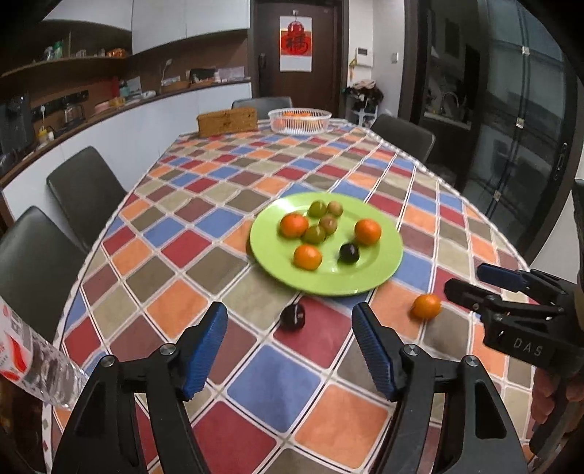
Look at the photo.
- Tell me the distance from the viewpoint to point column 201, row 179. Use mm. Just the number.
= 503
- how far apart point column 308, row 150 and point column 303, row 229
Use mm. Just the number.
= 434
- I need to know which is nearer the camera, point column 457, row 277 or point column 308, row 150.
= point column 457, row 277
- Report the point-to-point distance between point column 177, row 177 and point column 201, row 179. Use mm. Just the number.
= 88
- Is point column 177, row 177 nearer than 300 mm to the camera or not? Write 1 for yes and 0 for no.
= 0
- Say the depth of point column 237, row 82. Use mm. Just the number.
= 1453
- Camera distance of point column 303, row 229 in mm? Just the number.
= 315
